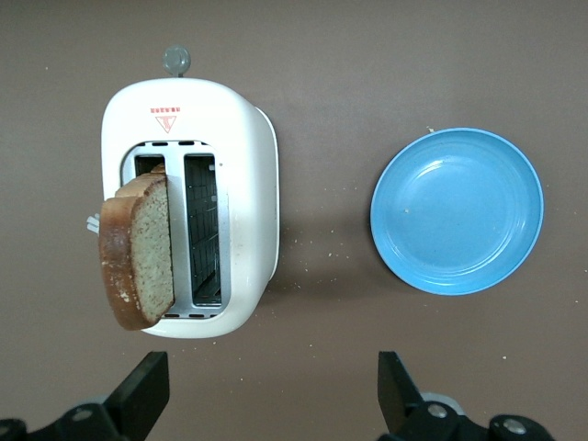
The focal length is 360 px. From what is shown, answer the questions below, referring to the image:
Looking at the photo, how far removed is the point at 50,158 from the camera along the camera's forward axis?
454 mm

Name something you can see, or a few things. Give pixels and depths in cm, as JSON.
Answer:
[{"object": "slice", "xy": [139, 253], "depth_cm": 23.8}, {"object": "toaster", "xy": [243, 184], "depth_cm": 29.0}]

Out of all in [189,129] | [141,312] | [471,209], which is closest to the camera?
[141,312]

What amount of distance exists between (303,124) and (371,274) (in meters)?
0.207

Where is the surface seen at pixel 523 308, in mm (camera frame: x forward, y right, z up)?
(456, 292, -108)

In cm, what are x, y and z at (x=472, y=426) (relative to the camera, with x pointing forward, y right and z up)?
(10.3, 5.1, -5.9)

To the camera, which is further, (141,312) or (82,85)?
(82,85)

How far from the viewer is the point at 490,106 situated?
41.8 centimetres

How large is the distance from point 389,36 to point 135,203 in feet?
1.131

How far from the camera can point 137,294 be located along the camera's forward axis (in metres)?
0.233

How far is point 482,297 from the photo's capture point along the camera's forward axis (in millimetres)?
456

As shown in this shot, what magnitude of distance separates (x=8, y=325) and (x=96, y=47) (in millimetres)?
399

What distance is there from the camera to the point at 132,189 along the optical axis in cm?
24.7

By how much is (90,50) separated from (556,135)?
0.570m

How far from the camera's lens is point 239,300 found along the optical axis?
0.304 meters

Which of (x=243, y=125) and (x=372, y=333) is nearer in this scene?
(x=243, y=125)

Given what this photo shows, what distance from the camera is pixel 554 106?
1.358 feet

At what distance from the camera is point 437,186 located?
1.409 feet
